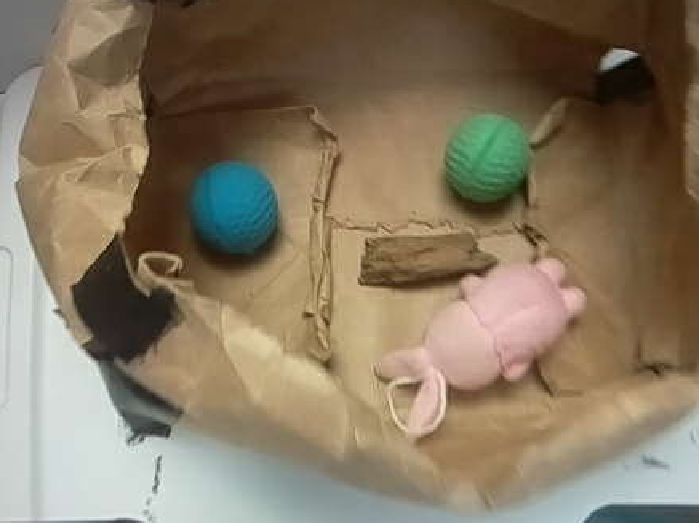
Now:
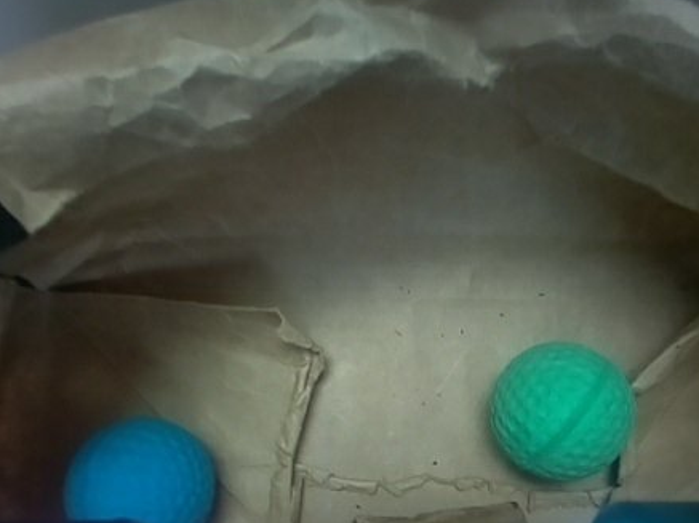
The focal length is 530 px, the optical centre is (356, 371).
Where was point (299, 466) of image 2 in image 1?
[327, 214]
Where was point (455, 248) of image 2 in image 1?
[415, 81]
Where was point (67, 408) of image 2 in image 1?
[170, 191]
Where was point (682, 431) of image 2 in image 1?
[567, 181]
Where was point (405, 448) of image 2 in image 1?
[394, 202]
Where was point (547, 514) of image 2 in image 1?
[488, 240]
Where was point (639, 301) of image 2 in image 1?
[533, 108]
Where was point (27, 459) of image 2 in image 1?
[143, 225]
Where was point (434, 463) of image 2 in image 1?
[413, 211]
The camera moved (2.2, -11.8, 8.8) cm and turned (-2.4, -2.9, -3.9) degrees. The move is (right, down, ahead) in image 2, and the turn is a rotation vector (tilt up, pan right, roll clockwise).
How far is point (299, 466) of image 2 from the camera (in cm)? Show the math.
Same point in image 1: (327, 214)
Lens distortion: small
Corrected for the turn = (327, 214) rotated by (2.4, 2.9, 3.9) degrees = (365, 189)
Disparity in y = 189 - 466 = -277 px
Pixels from centre = 189 - 371 = -182 px
Depth = (focal length * move down - pixels from centre * move ahead) / disparity = (530 * (-11.8) - (-182) * 8.8) / (-277) = (-6254 - (-1601.6)) / (-277) = -4652.4 / (-277) = 16.8 cm
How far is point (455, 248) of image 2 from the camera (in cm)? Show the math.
Same point in image 1: (415, 81)
Lens distortion: small
Corrected for the turn = (415, 81) rotated by (2.4, 2.9, 3.9) degrees = (465, 55)
Disparity in y = 55 - 248 = -193 px
Pixels from centre = 55 - 371 = -316 px
Depth = (focal length * move down - pixels from centre * move ahead) / disparity = (530 * (-11.8) - (-316) * 8.8) / (-193) = (-6254 - (-2780.8)) / (-193) = -3473.2 / (-193) = 18.0 cm
